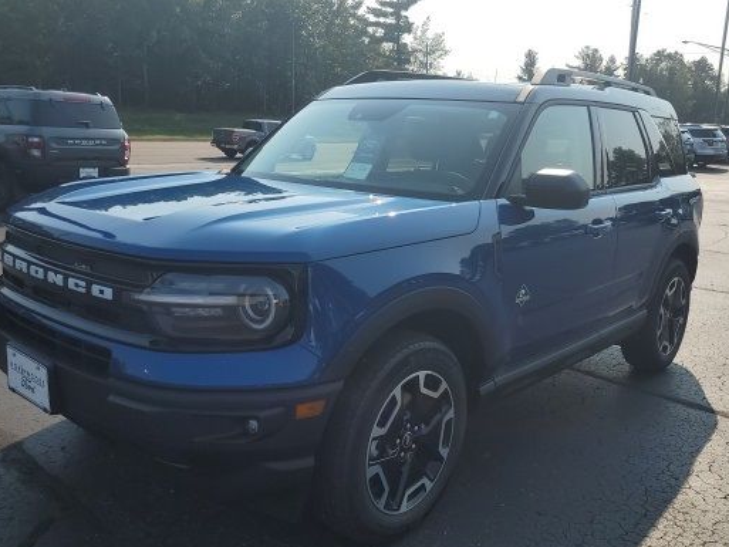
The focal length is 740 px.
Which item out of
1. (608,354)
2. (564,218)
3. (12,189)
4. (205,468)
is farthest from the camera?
(12,189)

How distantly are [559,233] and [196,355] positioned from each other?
195 cm

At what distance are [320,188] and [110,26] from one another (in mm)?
56966

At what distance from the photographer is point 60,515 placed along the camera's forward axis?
9.98 feet

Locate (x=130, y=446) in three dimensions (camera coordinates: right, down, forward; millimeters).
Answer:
(-794, 588, 2512)

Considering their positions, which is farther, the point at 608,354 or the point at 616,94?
the point at 608,354

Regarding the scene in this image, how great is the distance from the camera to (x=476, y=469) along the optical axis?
3.63 metres

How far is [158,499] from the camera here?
3.20m

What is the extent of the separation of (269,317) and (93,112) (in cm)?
1032

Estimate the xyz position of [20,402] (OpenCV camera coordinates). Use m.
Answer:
(-1.92, 0.72, 4.15)

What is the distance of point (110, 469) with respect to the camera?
3438mm

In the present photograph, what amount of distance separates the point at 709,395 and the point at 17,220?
13.9 feet

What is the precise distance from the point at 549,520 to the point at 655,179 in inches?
102

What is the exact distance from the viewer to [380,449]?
2.80 meters

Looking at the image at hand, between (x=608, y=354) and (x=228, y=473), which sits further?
(x=608, y=354)

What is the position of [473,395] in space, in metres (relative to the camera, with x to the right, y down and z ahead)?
(0.49, 0.54, 3.27)

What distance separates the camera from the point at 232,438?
2.35 m

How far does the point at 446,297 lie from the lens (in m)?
2.90

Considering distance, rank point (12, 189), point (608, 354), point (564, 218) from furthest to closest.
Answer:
point (12, 189) > point (608, 354) > point (564, 218)

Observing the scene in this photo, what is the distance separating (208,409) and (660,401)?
11.1ft

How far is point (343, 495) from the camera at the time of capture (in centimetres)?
263

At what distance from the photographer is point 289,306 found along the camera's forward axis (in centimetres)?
246

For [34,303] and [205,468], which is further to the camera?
[34,303]
